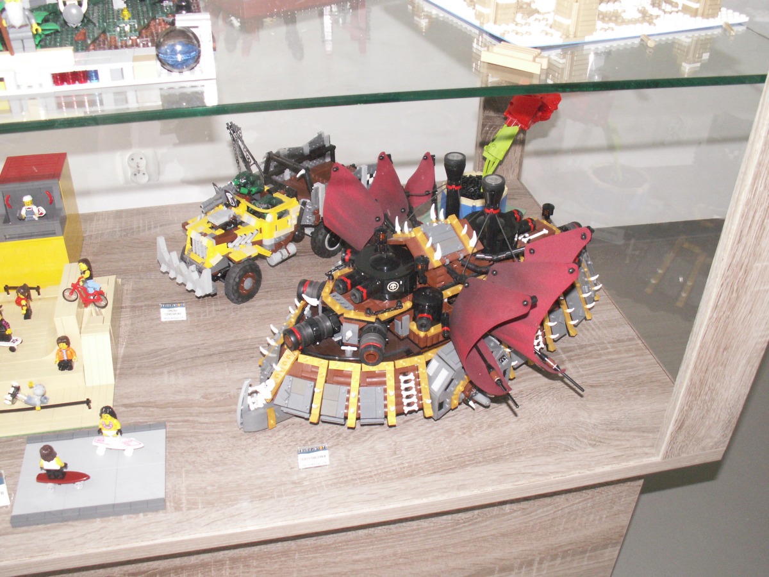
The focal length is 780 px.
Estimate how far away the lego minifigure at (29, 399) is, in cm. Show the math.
Endpoints: (7, 393), (49, 400)
Real size: about 4.7 cm
Size in pixels = sqrt((49 - 7)^2 + (400 - 393)^2) = 43 px
Distance from the camera = focal length * real size / size in pixels = 780 * 4.7 / 43 = 85.3 cm
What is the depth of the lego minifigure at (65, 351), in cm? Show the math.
Endpoints: (65, 335), (65, 371)
Real size: about 4.2 cm
Size in pixels = 371 - 335 = 36 px
Distance from the camera = focal length * real size / size in pixels = 780 * 4.2 / 36 = 91.0 cm
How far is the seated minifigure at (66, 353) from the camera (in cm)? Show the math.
Endpoints: (66, 335), (63, 371)
Real size: about 4.2 cm
Size in pixels = sqrt((66 - 63)^2 + (371 - 335)^2) = 36 px
Distance from the camera = focal length * real size / size in pixels = 780 * 4.2 / 36 = 91.0 cm
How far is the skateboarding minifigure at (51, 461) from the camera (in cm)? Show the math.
Endpoints: (39, 449), (63, 478)
Real size: about 3.7 cm
Size in pixels = sqrt((63 - 39)^2 + (478 - 449)^2) = 38 px
Distance from the camera = focal length * real size / size in pixels = 780 * 3.7 / 38 = 75.9 cm
